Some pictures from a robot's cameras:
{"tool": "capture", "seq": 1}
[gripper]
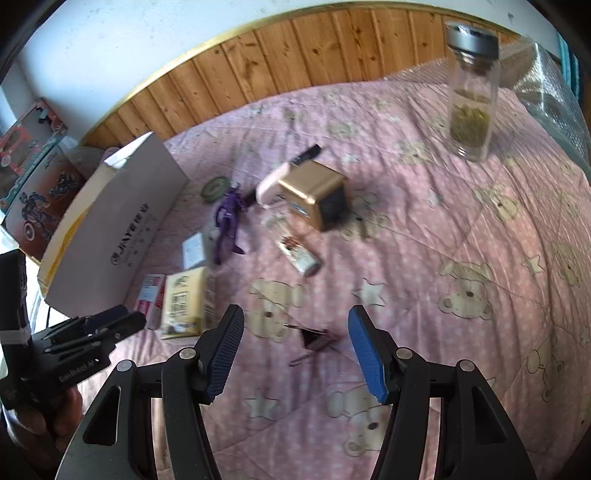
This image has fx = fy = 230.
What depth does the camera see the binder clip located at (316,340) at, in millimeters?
169 mm.
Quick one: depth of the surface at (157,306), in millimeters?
221 mm.
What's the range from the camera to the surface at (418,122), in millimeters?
286 mm.
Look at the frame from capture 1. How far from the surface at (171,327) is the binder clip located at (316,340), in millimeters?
134 mm.
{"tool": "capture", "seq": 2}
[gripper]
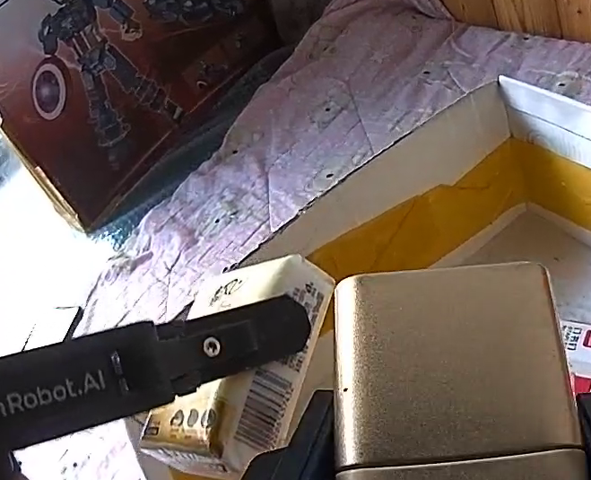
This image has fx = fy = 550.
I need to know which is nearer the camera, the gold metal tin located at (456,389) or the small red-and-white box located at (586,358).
The gold metal tin.
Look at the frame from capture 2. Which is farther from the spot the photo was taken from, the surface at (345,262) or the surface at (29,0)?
The surface at (29,0).
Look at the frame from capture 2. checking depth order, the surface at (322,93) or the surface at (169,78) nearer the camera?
The surface at (322,93).
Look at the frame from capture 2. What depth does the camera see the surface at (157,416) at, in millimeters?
178 mm.
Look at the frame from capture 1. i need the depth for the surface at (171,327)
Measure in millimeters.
183 mm.
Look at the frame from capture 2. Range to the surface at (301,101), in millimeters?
665 mm.
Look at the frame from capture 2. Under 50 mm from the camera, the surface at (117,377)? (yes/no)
No.
